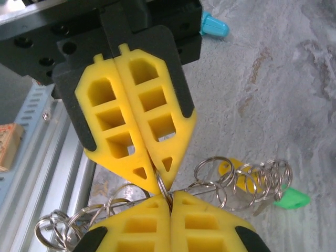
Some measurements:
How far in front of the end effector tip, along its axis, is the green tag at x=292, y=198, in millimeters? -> About 57 mm
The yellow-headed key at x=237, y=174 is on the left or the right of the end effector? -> Right
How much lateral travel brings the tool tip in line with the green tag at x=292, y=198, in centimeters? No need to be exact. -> Right: 10 cm
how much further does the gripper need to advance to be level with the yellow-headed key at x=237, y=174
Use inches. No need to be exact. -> About 3 in
